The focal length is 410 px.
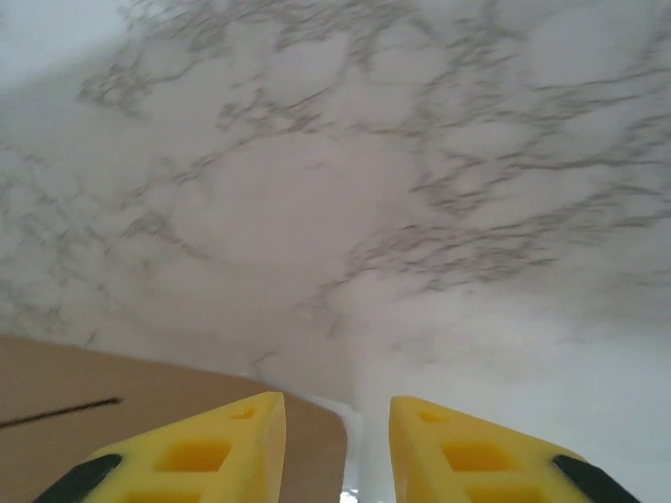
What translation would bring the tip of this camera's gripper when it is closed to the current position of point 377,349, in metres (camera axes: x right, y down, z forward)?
(0.014, -0.003, 0.052)

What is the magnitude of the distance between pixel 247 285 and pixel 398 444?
0.354 ft

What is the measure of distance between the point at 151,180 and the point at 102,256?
58mm

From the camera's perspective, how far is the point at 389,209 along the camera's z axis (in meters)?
0.14

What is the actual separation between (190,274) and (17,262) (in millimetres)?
170

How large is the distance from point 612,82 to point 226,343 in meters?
0.17

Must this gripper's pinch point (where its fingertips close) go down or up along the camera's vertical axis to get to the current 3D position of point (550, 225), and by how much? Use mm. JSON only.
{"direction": "up", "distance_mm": 44}

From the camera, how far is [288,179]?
6.43 inches

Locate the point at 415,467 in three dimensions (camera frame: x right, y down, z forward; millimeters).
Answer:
(13, 34, 66)

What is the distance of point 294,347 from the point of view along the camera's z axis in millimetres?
163

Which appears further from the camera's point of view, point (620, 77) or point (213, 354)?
point (213, 354)

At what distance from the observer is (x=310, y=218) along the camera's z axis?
0.519 feet

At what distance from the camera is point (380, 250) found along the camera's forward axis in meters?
0.14

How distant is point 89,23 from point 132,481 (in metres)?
0.26

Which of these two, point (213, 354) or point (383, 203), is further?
point (213, 354)

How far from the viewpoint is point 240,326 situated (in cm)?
17.7

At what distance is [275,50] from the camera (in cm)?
16.6

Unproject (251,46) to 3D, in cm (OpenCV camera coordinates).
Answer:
(-3.5, -8.8, 17.3)

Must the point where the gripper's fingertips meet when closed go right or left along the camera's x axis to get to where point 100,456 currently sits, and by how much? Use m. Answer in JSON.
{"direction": "left", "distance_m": 0.037}

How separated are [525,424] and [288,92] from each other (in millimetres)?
143

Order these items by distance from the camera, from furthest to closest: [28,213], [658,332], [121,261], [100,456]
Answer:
[28,213], [121,261], [658,332], [100,456]

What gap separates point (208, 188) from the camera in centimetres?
18.6

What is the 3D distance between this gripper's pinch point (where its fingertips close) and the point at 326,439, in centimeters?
6.1

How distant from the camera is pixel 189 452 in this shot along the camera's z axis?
7.1 centimetres

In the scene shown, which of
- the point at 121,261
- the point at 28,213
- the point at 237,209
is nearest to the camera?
the point at 237,209

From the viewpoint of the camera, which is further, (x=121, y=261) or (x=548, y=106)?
(x=121, y=261)

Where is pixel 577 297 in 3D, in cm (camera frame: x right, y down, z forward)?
(6.8, 1.2, 11.4)
